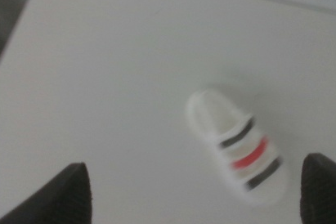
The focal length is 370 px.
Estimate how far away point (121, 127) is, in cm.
38.6
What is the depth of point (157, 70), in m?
0.407
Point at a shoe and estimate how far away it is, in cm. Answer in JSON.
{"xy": [240, 146], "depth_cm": 33.5}
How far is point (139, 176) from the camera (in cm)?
36.9
